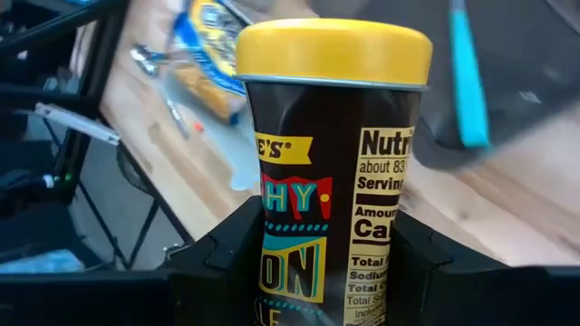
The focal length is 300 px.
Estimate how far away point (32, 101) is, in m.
0.546
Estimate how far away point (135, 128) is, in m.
0.555
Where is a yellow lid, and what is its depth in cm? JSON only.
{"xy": [324, 49], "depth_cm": 5.5}
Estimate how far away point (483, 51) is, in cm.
24.3
